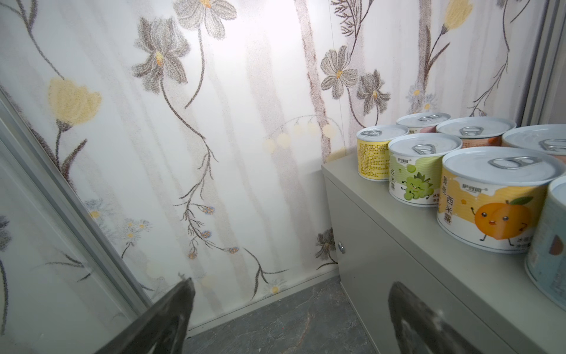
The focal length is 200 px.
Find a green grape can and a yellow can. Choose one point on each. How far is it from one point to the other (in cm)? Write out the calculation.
Green grape can: pixel (417, 151), depth ≈ 22.8 cm
Yellow can: pixel (494, 182), depth ≈ 14.9 cm
Offset across the image ≈ 3.1 cm
Depth offset = 22.8 − 14.9 = 7.9 cm
Distance = √(offset across the image² + depth offset²) = √(3.1² + 7.9²) = 8.5 cm
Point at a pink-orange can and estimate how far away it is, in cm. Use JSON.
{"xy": [478, 130], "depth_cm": 23.9}
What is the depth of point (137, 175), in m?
0.41
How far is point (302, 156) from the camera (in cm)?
49.9
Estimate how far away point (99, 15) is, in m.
0.32
